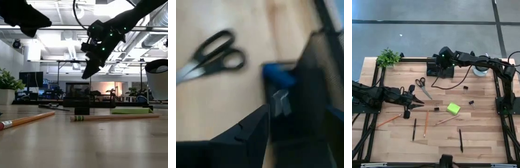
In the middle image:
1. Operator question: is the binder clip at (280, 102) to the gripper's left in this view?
yes
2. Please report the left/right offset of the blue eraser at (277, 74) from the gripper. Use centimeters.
left by 1.8 centimeters
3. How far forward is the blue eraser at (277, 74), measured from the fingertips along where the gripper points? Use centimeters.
10.5 centimeters
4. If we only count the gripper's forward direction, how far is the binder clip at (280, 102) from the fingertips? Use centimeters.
10.4 centimeters
